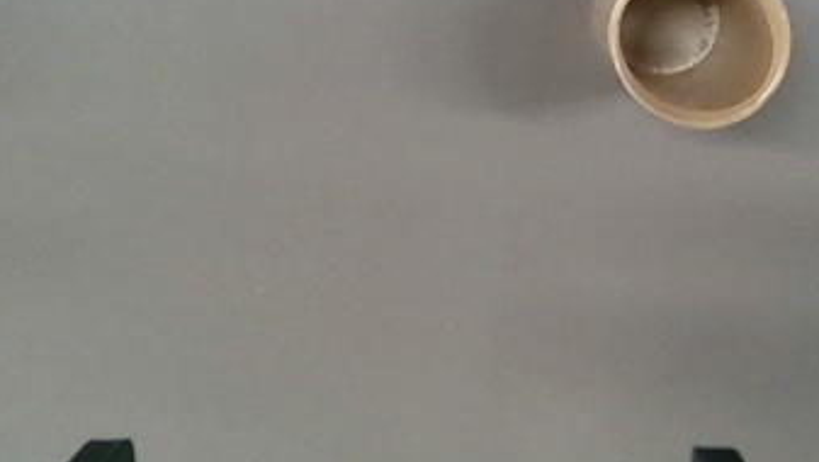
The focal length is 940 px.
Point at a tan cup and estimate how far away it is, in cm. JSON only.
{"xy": [691, 25], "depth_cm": 54.1}
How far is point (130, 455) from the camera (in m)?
0.155
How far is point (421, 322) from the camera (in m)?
0.595
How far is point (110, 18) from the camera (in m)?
0.562
